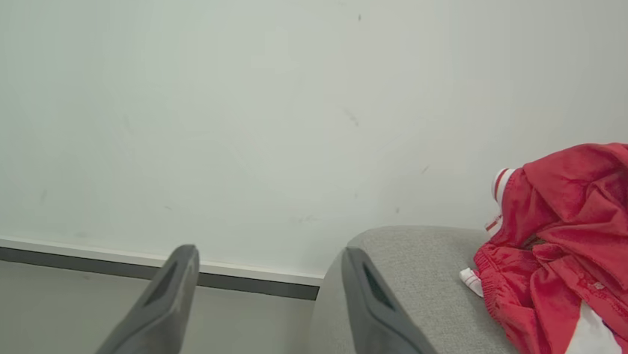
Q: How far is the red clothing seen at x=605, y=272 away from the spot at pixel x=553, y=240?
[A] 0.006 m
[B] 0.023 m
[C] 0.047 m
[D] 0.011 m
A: C
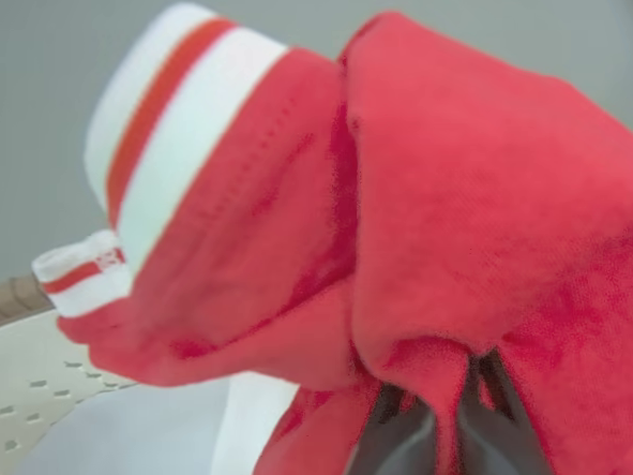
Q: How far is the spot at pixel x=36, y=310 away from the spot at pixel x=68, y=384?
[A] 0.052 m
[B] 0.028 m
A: A
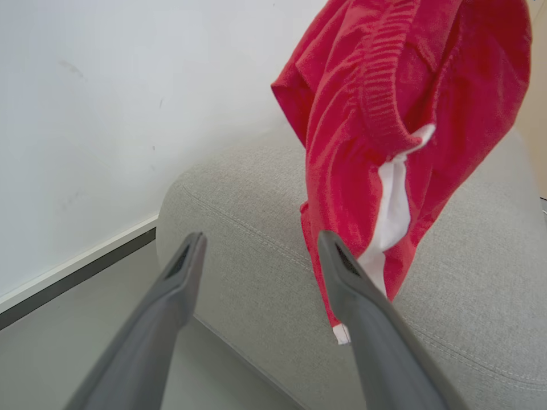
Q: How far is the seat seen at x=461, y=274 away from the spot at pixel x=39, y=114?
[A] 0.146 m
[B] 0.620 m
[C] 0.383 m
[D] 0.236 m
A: B
